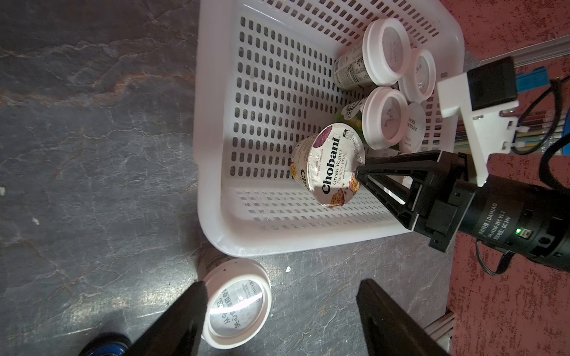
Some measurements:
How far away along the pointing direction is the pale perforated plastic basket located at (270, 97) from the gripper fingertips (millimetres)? 203 millimetres
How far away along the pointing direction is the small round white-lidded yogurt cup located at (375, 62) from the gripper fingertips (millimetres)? 200 millimetres
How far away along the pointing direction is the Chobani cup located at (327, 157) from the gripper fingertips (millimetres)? 155 millimetres
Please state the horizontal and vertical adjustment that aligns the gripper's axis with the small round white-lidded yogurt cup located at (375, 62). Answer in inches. Right by 4.2 inches, then up by 3.7 inches
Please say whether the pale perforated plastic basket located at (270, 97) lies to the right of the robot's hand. No
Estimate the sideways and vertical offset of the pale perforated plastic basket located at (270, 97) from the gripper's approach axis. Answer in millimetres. Left by 16 millimetres, then up by 58 millimetres
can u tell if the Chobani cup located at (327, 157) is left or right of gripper Right
